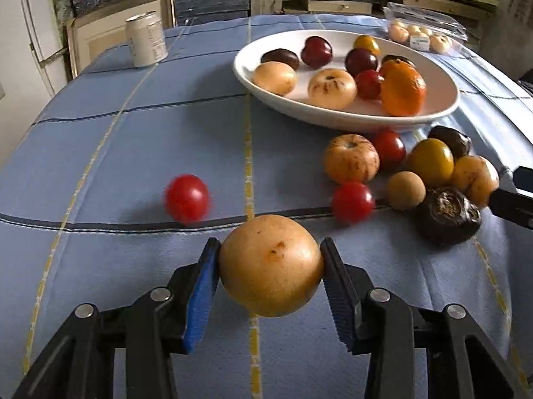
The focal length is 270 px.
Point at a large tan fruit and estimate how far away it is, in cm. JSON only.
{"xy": [271, 261], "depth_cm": 9.6}
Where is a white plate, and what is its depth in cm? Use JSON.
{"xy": [247, 59], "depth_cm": 28.6}
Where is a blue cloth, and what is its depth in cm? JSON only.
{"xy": [71, 226], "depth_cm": 16.6}
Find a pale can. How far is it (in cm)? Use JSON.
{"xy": [143, 30], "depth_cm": 33.6}
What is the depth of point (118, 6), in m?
0.978
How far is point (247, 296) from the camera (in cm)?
9.6
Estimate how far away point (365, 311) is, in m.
0.070
